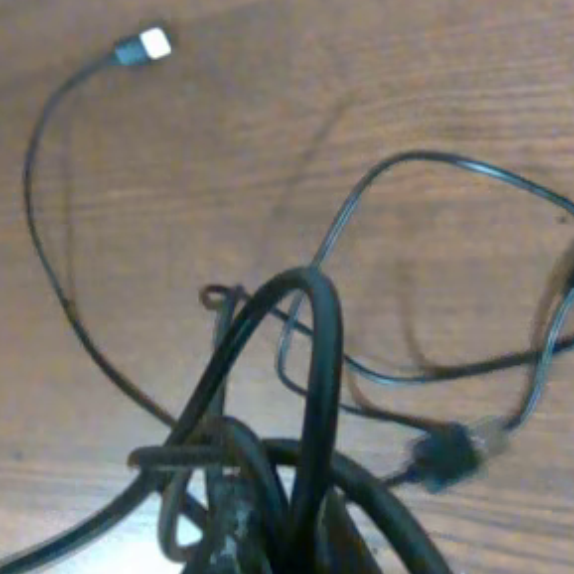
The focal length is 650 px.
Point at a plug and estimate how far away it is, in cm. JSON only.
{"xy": [145, 46], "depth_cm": 34.3}
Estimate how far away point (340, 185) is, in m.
0.30
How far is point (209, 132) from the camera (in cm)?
33.4
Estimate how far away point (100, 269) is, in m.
0.37
